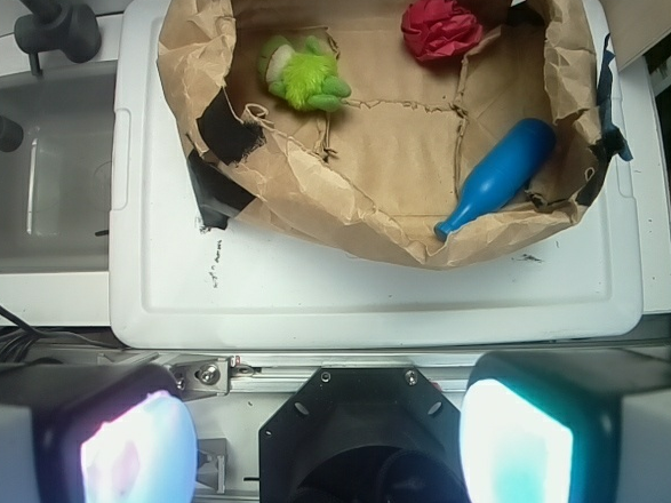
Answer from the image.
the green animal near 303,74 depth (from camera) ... 0.258 metres.
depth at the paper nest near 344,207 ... 0.168 metres.
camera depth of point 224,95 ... 0.160 metres.
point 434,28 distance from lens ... 0.264 metres.
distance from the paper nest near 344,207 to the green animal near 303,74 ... 0.139 metres.
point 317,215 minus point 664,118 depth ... -0.124 metres.
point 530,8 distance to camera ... 0.269 metres.
